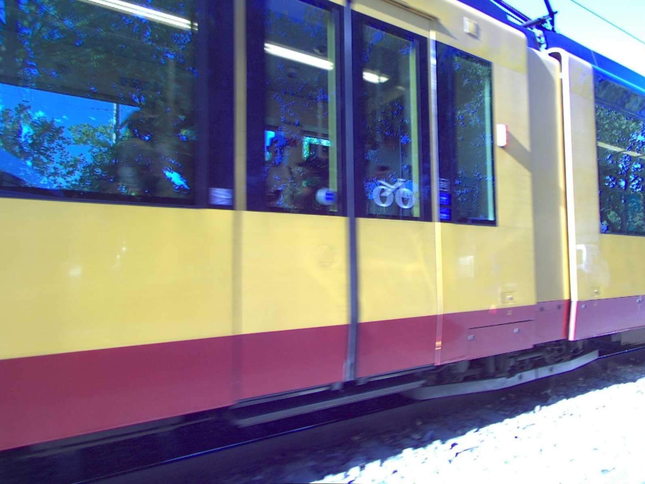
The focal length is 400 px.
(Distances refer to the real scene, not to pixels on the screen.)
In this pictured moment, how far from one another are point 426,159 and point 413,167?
0.48ft

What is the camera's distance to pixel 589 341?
22.0 feet

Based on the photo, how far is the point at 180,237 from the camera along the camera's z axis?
1.99 metres

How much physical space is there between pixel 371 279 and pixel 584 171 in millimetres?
2971

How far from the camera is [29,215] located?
5.60 ft

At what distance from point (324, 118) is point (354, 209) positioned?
1.92ft

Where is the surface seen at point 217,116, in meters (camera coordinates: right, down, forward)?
(-0.55, -0.63, 2.06)

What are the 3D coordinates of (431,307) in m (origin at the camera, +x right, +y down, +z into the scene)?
(0.80, 0.46, 2.92)

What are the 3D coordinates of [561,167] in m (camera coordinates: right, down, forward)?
(2.36, -0.71, 3.96)

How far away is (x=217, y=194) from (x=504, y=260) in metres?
2.50

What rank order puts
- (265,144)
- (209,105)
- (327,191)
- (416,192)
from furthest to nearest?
(416,192) > (327,191) > (265,144) > (209,105)

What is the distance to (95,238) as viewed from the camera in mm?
1815

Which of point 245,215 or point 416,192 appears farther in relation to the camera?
point 416,192

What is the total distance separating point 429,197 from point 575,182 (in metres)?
2.11

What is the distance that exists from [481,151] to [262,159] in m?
2.04

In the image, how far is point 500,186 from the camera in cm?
340

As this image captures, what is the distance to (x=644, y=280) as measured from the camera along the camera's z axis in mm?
4789

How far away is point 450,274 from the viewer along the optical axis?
9.95ft

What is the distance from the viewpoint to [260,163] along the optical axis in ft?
7.35

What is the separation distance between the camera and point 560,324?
13.0 feet

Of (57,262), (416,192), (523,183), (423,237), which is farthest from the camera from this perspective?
(523,183)

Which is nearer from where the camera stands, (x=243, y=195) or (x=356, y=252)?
(x=243, y=195)

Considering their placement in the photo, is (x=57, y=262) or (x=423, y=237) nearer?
(x=57, y=262)
